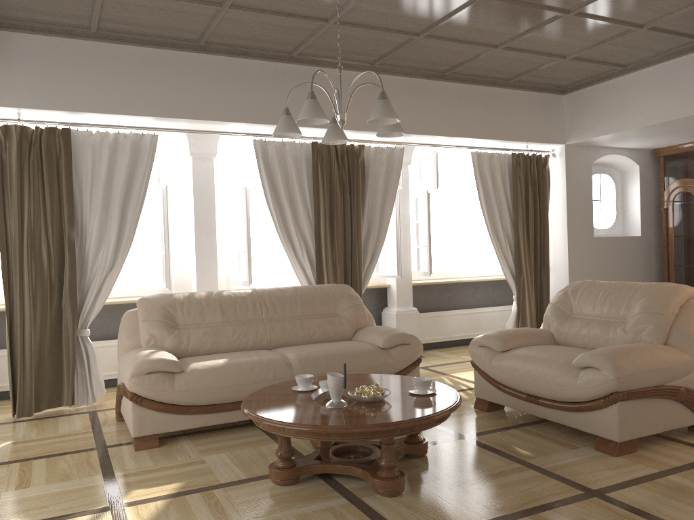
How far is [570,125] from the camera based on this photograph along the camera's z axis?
6.70 m

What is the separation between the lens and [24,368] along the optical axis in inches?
177

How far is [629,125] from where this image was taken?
6.02 metres

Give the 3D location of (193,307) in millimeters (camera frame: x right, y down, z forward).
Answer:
(-1128, 351, 4415)

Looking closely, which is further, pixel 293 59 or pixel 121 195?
pixel 293 59

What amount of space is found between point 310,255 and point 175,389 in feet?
7.37

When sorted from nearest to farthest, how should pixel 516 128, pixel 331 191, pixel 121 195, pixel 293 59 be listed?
pixel 121 195
pixel 293 59
pixel 331 191
pixel 516 128

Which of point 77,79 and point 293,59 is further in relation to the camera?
point 293,59

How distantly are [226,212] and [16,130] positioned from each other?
2.11 meters

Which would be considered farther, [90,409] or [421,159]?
[421,159]

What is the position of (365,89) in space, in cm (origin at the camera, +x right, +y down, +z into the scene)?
(18, -161, 567)

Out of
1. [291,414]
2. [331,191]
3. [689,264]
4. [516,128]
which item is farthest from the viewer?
[689,264]

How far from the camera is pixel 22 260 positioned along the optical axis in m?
4.54

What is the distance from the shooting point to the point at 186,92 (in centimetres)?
494

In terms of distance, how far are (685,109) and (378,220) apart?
2979mm

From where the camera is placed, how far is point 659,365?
3.38 meters

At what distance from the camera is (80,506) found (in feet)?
9.34

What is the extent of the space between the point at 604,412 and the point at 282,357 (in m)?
2.03

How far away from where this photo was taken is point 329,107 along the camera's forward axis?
5507 millimetres

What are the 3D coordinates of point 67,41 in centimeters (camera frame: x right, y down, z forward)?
(-212, -166, 455)

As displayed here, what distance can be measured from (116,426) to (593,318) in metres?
3.37

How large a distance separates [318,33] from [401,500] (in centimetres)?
349

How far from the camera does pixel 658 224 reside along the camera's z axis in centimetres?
746
